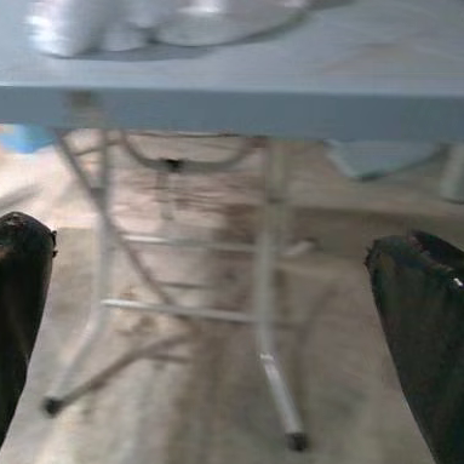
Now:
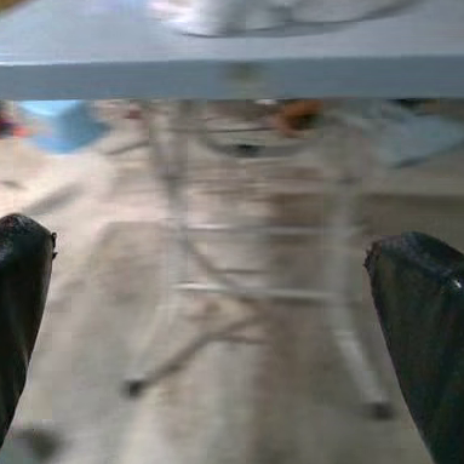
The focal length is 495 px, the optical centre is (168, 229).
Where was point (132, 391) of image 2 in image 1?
[51, 409]
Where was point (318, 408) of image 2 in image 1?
[236, 435]
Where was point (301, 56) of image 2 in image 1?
[141, 85]
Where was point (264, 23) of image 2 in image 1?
[125, 44]
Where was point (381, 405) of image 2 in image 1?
[297, 435]
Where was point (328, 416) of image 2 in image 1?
[246, 443]
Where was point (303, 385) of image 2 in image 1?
[226, 410]
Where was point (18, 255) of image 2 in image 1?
on the gripper
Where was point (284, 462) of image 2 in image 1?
out of view
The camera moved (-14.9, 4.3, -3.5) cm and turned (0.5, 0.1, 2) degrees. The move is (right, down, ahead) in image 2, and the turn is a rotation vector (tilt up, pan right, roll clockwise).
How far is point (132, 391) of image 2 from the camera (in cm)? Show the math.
Match in image 1: (51, 409)
Lens distortion: small
Without the rotation = (51, 409) rotated by (-0.5, -0.1, -2) degrees = (56, 418)
Parallax in x = 56 − 132 = -76 px
Pixels from centre = 56 − 168 = -112 px
Depth = (focal length × move right − pixels from centre × move ahead) / parallax = (495 × (-14.9) − (-112) × (-3.5)) / (-76) = (-7375.5 − 392) / (-76) = -7767.5 / (-76) = 102.2 cm
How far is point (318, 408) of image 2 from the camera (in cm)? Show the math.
Match in image 1: (236, 435)
Lens distortion: small
Without the rotation = (236, 435) rotated by (-0.5, -0.1, -2) degrees = (243, 438)
Parallax in x = 243 − 318 = -75 px
Pixels from centre = 243 − 168 = 75 px
Depth = (focal length × move right − pixels from centre × move ahead) / parallax = (495 × (-14.9) − 75 × (-3.5)) / (-75) = (-7375.5 − (-262.5)) / (-75) = -7113 / (-75) = 94.8 cm
